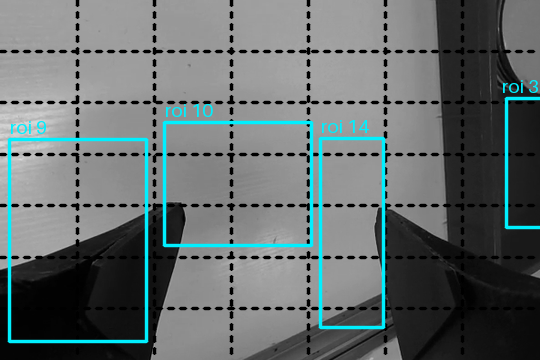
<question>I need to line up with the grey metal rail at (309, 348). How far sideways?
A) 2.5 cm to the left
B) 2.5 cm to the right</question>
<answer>B) 2.5 cm to the right</answer>
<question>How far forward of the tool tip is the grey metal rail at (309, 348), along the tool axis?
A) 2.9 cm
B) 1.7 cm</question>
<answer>B) 1.7 cm</answer>
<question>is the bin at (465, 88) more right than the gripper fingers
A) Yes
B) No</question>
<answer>A) Yes</answer>
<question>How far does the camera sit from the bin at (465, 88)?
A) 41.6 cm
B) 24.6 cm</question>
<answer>A) 41.6 cm</answer>
